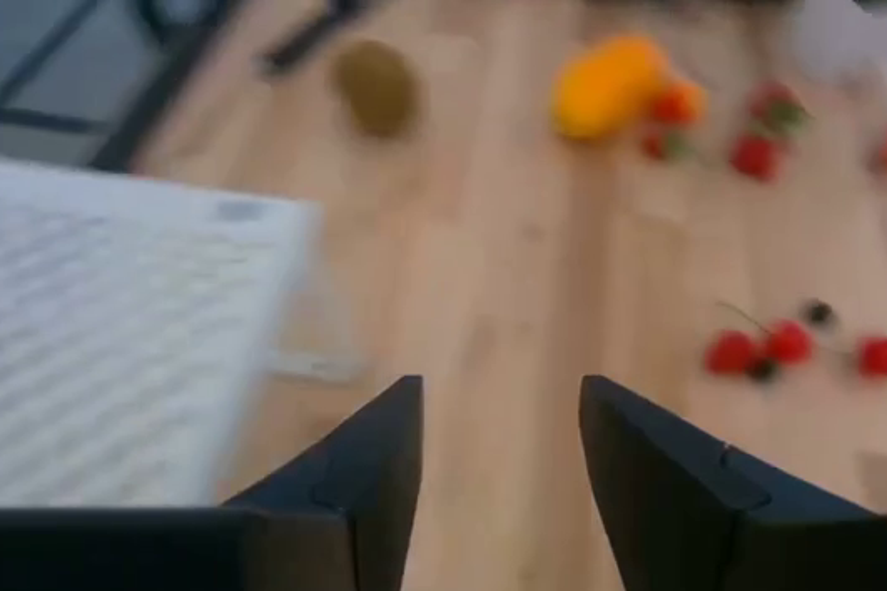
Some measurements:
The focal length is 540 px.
How far forward, along the gripper's axis, is the red strawberry at <882, 351> from the tips of the jaws? Roughly is fine. Don't use digits.
Seven inches.
my fingertips and the red berry at <734, 349>: how far apart? Roughly is fine. Don't use digits.
Nine inches.
Relative to the gripper, how far over to the left or right is the red strawberry at <882, 351>? Roughly is fine. Don't use digits.
Nine inches right.
